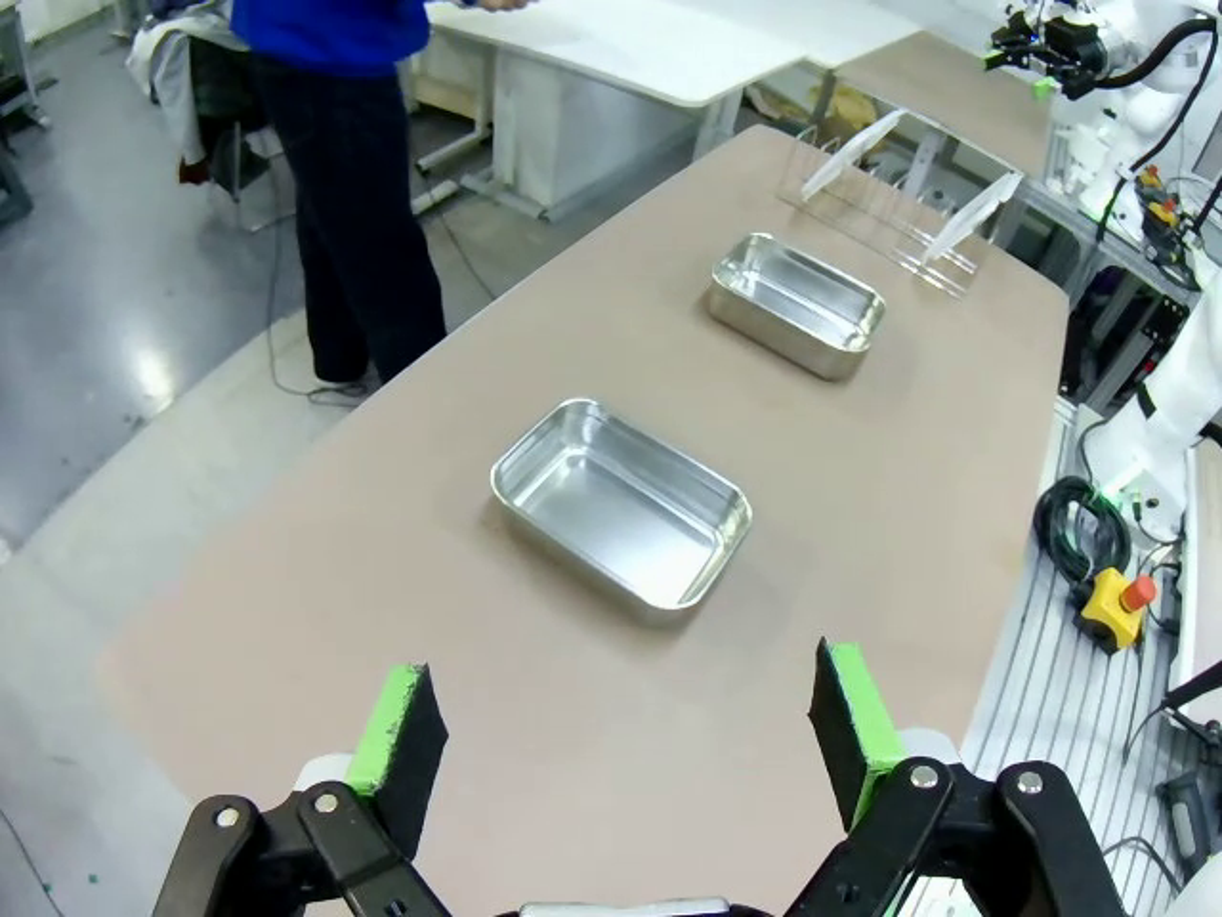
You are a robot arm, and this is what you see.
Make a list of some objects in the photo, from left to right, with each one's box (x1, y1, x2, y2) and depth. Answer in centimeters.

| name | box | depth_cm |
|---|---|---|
| white table | [420, 0, 804, 170] | 124.7 |
| silver metal tray | [491, 399, 752, 623] | 58.5 |
| silver metal tray | [708, 233, 886, 380] | 76.6 |
| wire dish rack | [777, 109, 1022, 298] | 95.5 |

